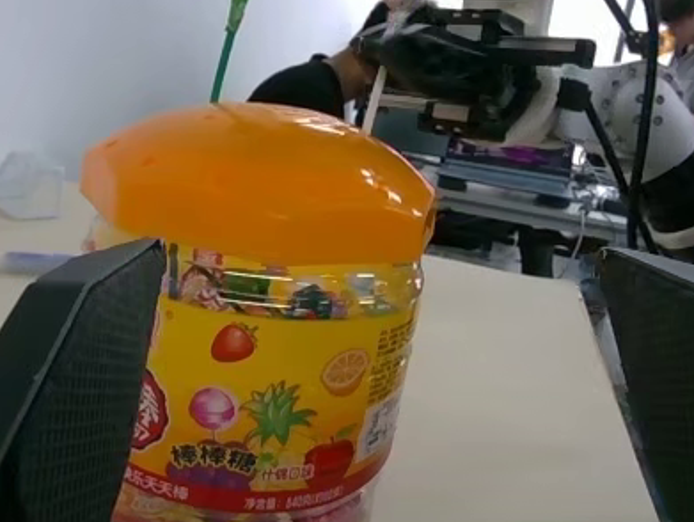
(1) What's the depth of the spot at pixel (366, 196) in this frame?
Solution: 211 millimeters.
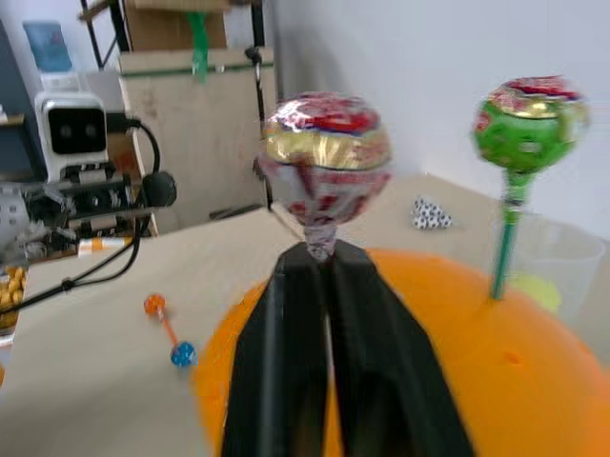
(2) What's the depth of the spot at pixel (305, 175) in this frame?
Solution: 81 millimeters.
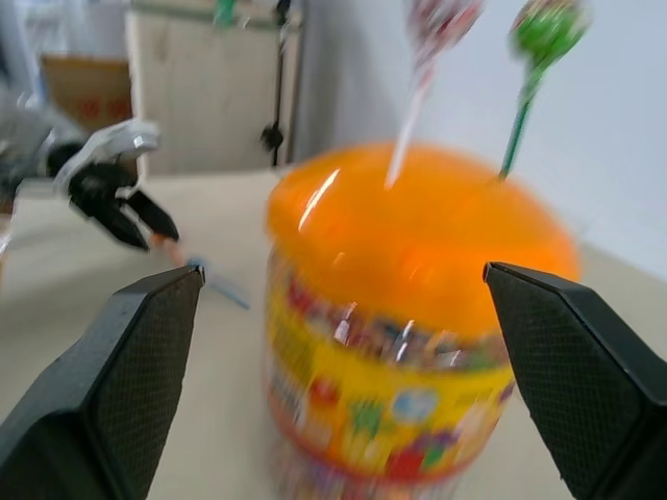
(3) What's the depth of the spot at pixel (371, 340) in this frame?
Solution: 148 millimeters.
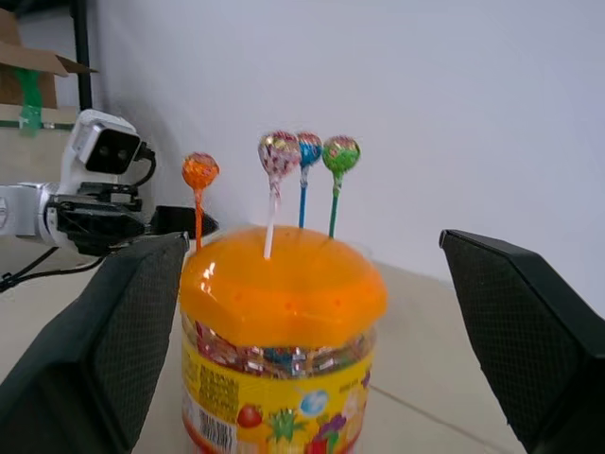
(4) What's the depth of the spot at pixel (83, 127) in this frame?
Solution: 312 millimeters.
